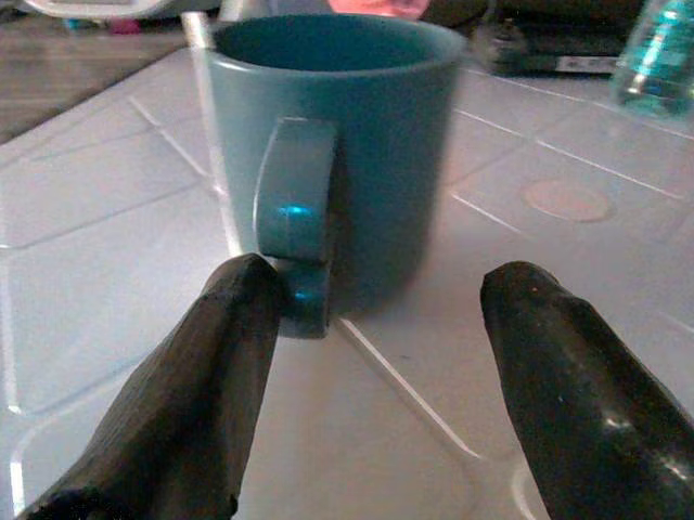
depth from camera for the mug at <337, 142>
The camera is 102 millimetres from the mug at <337, 142>.

depth from camera for the spot at pixel <274, 108>
Depth: 103 millimetres.

Find the distance between the handle and the camera.
About 87 millimetres.

What's the 3D distance the spot at pixel <278, 81> to the spot at pixel <514, 385>?
Looks like 81 millimetres.

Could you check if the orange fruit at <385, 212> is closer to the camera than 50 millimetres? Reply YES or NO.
I can't find the orange fruit in this picture.

